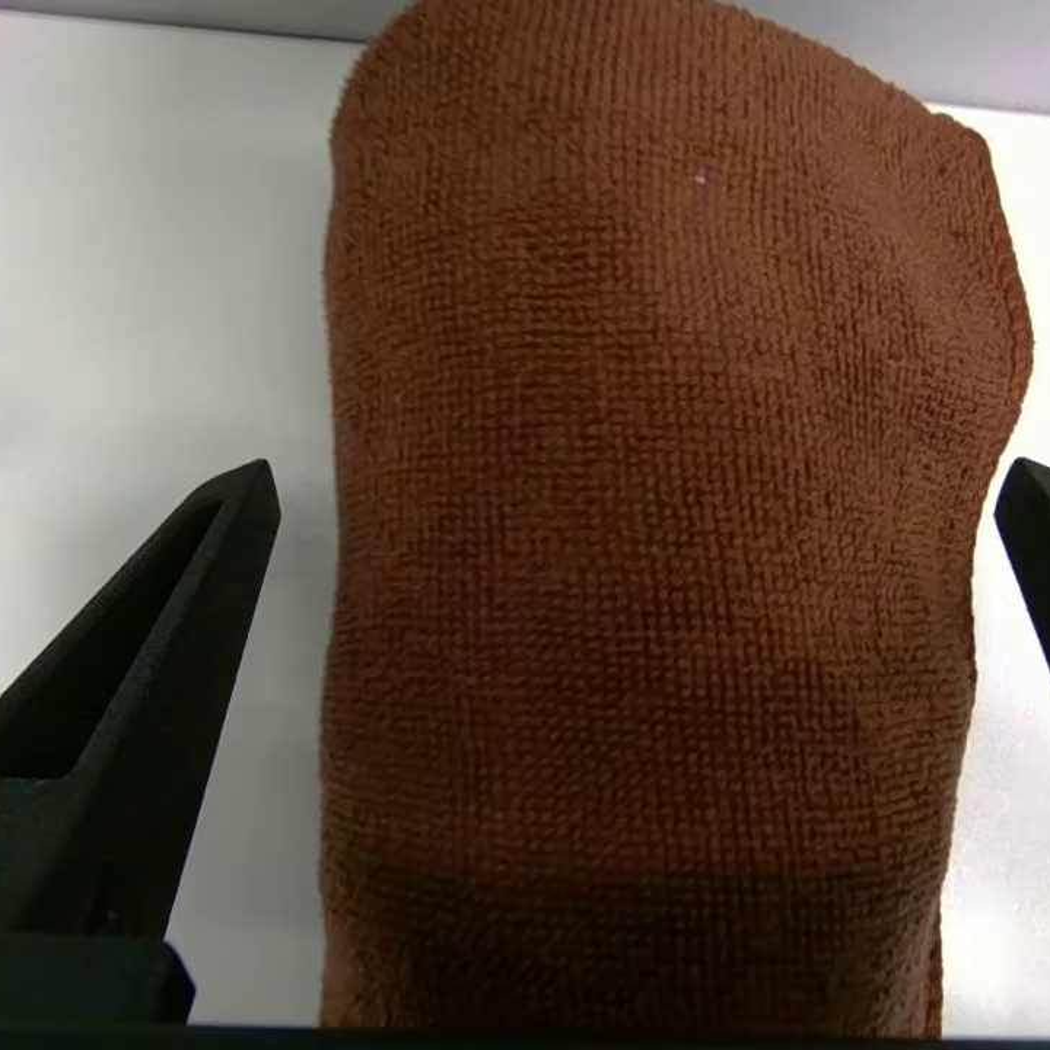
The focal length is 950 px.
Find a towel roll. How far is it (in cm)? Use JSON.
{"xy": [664, 554], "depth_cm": 8.5}
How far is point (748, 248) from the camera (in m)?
0.091
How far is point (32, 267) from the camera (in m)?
0.154
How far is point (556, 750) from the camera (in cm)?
8.4
